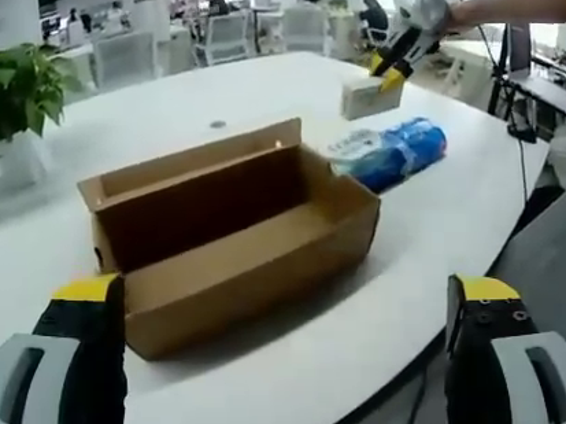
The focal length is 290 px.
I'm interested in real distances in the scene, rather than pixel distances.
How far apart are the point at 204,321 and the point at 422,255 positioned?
274 millimetres

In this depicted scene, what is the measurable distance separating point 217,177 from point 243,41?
2889 mm

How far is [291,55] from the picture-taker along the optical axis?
3.882 feet

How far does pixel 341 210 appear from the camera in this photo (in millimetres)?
369

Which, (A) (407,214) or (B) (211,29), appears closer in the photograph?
(A) (407,214)

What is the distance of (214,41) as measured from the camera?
2.430 metres

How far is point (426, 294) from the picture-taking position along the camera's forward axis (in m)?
0.308

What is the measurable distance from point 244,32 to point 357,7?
9.237ft

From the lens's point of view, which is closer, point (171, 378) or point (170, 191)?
point (171, 378)

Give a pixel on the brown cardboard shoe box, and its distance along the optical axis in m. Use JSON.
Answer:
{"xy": [228, 228], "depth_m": 0.397}

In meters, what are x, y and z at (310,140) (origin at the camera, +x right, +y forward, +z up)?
(0.057, 0.582, 0.145)

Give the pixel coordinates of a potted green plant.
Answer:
(2,104)

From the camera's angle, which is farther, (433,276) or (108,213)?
(433,276)

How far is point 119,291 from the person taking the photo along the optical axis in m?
0.102

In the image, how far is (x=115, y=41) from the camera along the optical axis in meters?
1.399

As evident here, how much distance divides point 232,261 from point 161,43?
2.847 metres

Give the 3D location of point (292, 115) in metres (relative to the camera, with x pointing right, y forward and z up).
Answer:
(0.024, 0.677, 0.231)

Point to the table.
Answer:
[241, 415]

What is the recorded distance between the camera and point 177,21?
2931mm

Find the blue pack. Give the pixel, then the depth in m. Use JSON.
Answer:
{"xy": [392, 154], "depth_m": 0.438}

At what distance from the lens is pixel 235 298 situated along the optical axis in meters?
0.252
